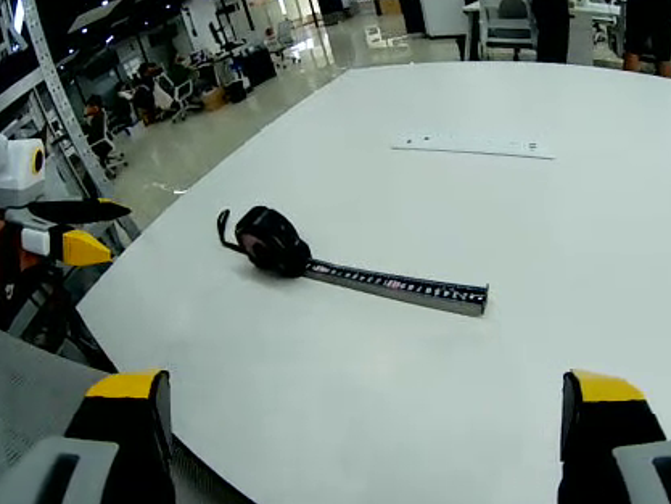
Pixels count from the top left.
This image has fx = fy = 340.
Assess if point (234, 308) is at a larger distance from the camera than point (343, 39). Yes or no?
no
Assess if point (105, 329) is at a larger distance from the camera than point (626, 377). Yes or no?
yes
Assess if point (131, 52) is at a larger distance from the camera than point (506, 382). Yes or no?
yes
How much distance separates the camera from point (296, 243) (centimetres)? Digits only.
42.6
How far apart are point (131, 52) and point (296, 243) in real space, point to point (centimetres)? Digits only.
697.6
